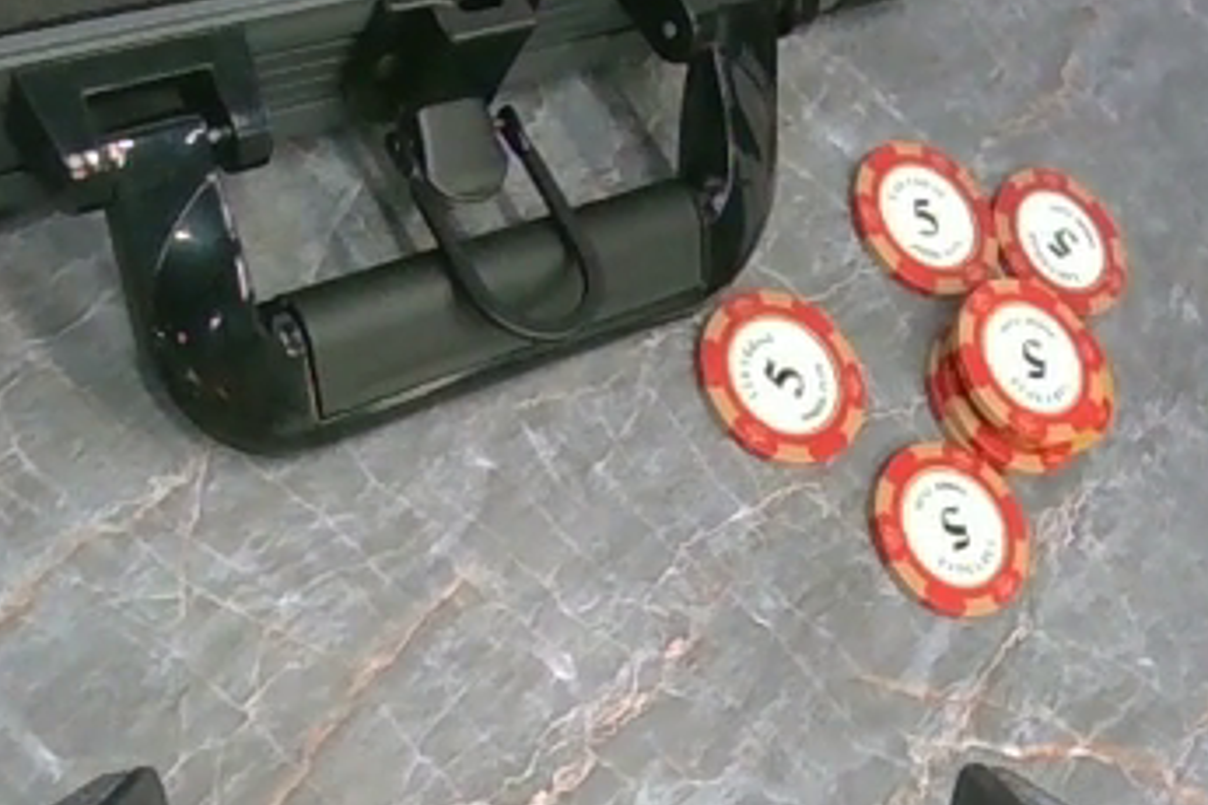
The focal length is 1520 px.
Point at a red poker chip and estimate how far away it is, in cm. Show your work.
Position in the image: (786, 386)
Edge pixels: (717, 313), (848, 444)
Size in pixels = sqrt((848 - 717)^2 + (444 - 313)^2) = 185 px
Actual size: about 3.9 cm
Distance from the camera = focal length * actual size / size in pixels = 1520 * 3.9 / 185 = 32.0 cm
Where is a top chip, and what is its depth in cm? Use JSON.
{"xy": [1062, 246], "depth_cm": 36.6}
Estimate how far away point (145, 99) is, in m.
0.229
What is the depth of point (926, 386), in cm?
33.9
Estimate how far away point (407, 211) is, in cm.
29.7
